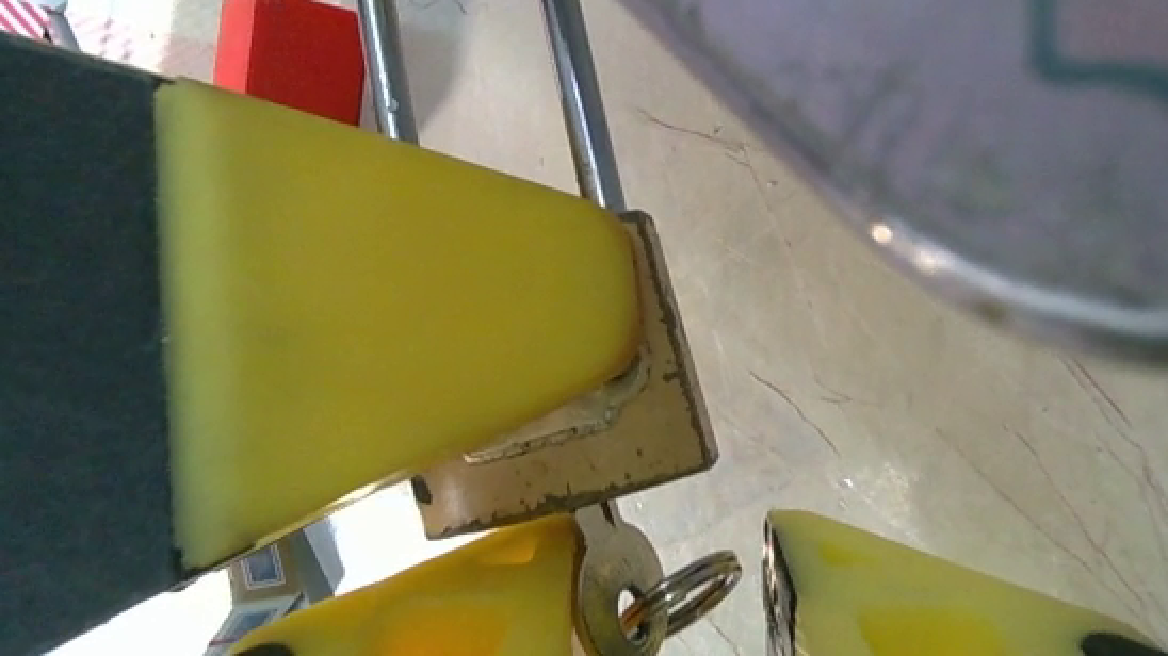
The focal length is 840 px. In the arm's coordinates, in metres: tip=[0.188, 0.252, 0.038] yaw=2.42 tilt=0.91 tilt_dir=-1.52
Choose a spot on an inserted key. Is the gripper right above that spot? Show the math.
Inserted key: pixel (614, 608)
Spot straight below the gripper: (685, 552)
Offset right in the image ≈ 0.003 m
Offset up in the image ≈ -0.002 m
Image right, in the arm's axes = (cos(yaw), sin(yaw)) = (cos(2.42), sin(2.42)) = (-0.751, 0.661)
Image up, in the arm's axes = (-sin(yaw), cos(yaw)) = (-0.661, -0.751)
Move = offset right · image right + offset up · image up = 0.003 · (-0.751, 0.661) + (-0.002) · (-0.661, -0.751) = (-0.001, 0.003) m
Goal = tip + move = (0.188, 0.252) + (-0.001, 0.003) = (0.187, 0.255) m
Distance to move = √((-0.001)² + 0.003²) = 0.003 m
Lined up (within 0.02 m)? 0.003 < 0.02, so yes
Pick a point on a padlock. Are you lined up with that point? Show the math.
Padlock: pixel (619, 437)
Spot straight below the gripper: (685, 552)
Offset right in the image ≈ 0.007 m (measured in the arm's xy plane; from this camera angle, the point appears left of the landing spot)
Offset up in the image ≈ 0.014 m
Image right, in the arm's axes = (cos(yaw), sin(yaw)) = (cos(2.42), sin(2.42)) = (-0.751, 0.661)
Image up, in the arm's axes = (-sin(yaw), cos(yaw)) = (-0.661, -0.751)
Move = offset right · image right + offset up · image up = 0.007 · (-0.751, 0.661) + 0.014 · (-0.661, -0.751) = (-0.015, -0.006) m
Goal = tip + move = (0.188, 0.252) + (-0.015, -0.006) = (0.173, 0.246) m
Distance to move = √((-0.015)² + (-0.006)²) = 0.016 m
Lined up (within 0.02 m)? 0.016 < 0.02, so yes
